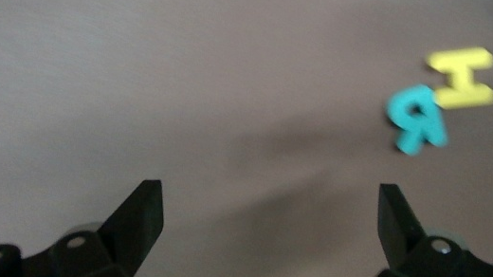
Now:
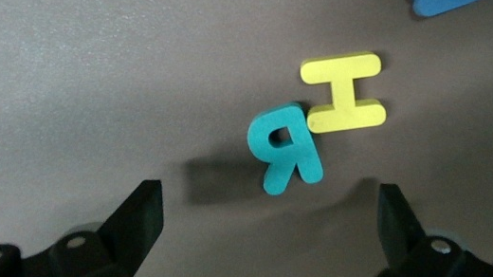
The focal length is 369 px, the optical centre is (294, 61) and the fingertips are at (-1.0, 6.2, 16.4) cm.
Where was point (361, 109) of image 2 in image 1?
[476, 91]
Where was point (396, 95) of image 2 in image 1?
out of view
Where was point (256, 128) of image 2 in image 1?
[395, 102]
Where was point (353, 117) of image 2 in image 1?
[470, 96]
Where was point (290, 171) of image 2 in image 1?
[421, 136]
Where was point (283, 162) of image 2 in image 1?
[416, 129]
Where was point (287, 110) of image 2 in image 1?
[419, 90]
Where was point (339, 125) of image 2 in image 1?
[460, 102]
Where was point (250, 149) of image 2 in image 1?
[390, 118]
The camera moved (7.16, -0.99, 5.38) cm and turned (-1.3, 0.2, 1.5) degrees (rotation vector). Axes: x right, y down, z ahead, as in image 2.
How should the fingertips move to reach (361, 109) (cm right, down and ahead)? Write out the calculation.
Match in image 1: (476, 91)
Lens distortion: small
Without the rotation = (476, 91) rotated by (1.3, -0.2, -1.5) degrees = (475, 78)
Disparity in x = 475 − 361 = 114 px
Pixels from centre = 475 − 294 = 181 px
Depth = (focal length × move right − pixels from centre × move ahead) / disparity = (369 × 7.16 − 181 × 5.38) / 114 = (2642.04 − 973.78) / 114 = 1668.26 / 114 = 14.6 cm
Right of the camera = (x − centre x) × depth / focal length = (361 − 294) × 14.6 / 369 = 2.7 cm
Down from the camera = (y − centre y) × depth / focal length = (109 − 61) × 14.6 / 369 = 1.9 cm
From the fingertips = (right, down, depth) − fingertips = (2.7, 1.9, 14.6) − (-1.0, 6.2, 16.4) = (3.7, -4.3, -1.8) cm
Between the fingers? no
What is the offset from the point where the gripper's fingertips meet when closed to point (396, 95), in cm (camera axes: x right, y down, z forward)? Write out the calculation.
Match in image 1: out of view, so can't triangulate
Depth by eye ≈ 15.2 cm
Right of the camera = (x − centre x) × depth / focal length = (396 − 294) × 15.2 / 369 = 4.2 cm
Down from the camera = (y − centre y) × depth / focal length = (95 − 61) × 15.2 / 369 = 1.4 cm
From the fingertips = (right, down, depth) − fingertips = (4.2, 1.4, 15.2) − (-1.0, 6.2, 16.4) = (5.2, -4.8, -1.2) cm
Between the fingers? no
